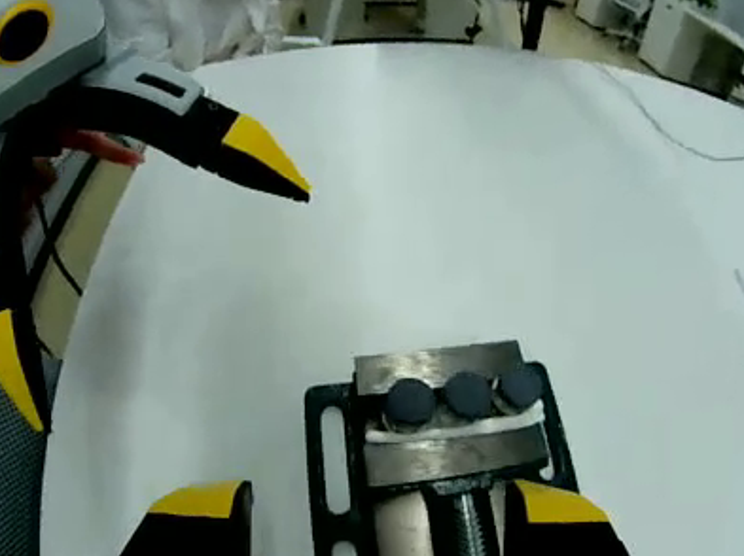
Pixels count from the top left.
camera range to the small dark round knob at (411, 399) (cm): 14.7
width (the small dark round knob at (411, 399)) (cm): 1.9
depth to the dark rubber stopper at (521, 382) (cm): 14.9
